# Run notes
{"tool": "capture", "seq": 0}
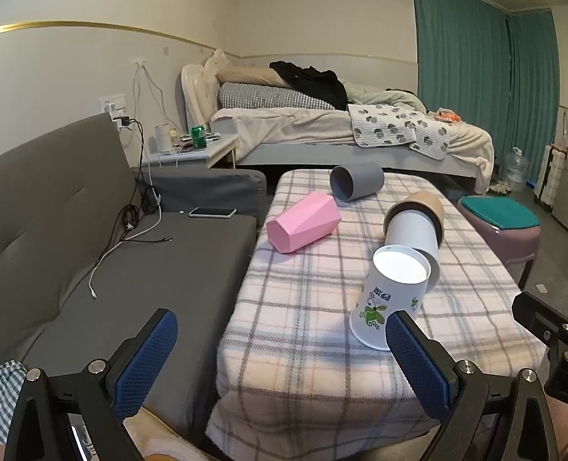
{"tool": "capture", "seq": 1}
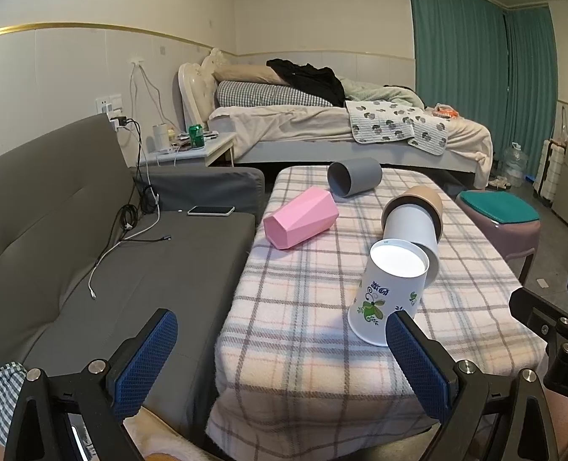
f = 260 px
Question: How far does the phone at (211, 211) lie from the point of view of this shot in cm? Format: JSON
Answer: {"estimate_cm": 91}

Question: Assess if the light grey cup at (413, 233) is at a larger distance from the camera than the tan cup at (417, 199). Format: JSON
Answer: {"estimate": false}

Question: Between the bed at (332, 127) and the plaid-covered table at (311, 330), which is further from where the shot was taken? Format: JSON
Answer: {"estimate": "bed"}

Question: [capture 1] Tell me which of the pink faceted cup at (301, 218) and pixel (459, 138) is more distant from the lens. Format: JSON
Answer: {"estimate": "pixel (459, 138)"}

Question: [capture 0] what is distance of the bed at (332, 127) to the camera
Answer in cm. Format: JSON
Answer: {"estimate_cm": 148}

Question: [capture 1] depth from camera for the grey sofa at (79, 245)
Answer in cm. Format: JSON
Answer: {"estimate_cm": 60}

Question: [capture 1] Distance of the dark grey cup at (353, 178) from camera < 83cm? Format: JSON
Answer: {"estimate": true}

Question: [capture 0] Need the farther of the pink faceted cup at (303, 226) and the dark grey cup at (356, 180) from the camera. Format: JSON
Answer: {"estimate": "dark grey cup"}

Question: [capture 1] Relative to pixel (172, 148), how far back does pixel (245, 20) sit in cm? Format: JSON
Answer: {"estimate_cm": 109}

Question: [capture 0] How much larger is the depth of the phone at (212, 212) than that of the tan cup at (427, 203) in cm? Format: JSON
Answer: {"estimate_cm": 62}

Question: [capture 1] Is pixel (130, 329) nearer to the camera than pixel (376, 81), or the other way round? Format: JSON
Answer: {"estimate": "pixel (130, 329)"}

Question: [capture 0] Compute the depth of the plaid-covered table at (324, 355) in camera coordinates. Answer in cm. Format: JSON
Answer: {"estimate_cm": 22}

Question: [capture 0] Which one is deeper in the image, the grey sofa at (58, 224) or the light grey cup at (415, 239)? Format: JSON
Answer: {"estimate": "grey sofa"}

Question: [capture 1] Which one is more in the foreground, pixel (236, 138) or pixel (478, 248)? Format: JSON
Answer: {"estimate": "pixel (478, 248)"}

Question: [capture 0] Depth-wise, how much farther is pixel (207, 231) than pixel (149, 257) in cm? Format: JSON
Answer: {"estimate_cm": 12}

